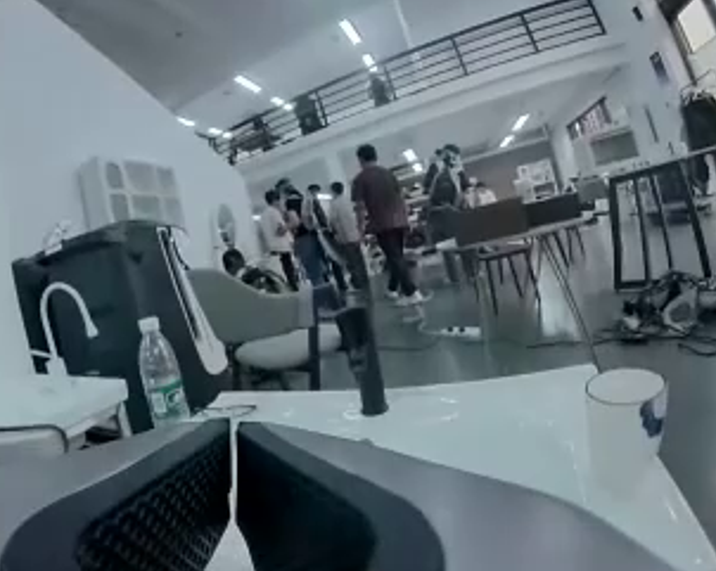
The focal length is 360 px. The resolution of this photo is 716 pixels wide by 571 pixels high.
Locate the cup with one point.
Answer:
(627, 420)

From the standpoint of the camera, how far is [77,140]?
213.1 centimetres

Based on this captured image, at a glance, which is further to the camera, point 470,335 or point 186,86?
point 186,86

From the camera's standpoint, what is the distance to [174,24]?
4.438 meters

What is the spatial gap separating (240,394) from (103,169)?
244.5 centimetres

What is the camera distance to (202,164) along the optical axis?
3647 mm

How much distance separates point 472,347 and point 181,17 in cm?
620.2

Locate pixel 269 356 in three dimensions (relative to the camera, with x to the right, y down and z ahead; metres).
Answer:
(-0.274, 0.232, 1.120)

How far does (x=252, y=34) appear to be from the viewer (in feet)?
16.961

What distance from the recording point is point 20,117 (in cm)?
161.8

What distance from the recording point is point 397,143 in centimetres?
581.0

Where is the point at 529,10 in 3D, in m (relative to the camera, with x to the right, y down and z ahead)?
(3.004, -4.084, 4.790)

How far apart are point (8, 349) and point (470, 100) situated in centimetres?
614.3

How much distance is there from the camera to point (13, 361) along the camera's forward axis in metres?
0.997

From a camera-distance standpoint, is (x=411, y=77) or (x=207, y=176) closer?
(x=207, y=176)

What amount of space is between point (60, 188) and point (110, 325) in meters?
1.716

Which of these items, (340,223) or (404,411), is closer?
(404,411)

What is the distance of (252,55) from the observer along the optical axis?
560.1 centimetres
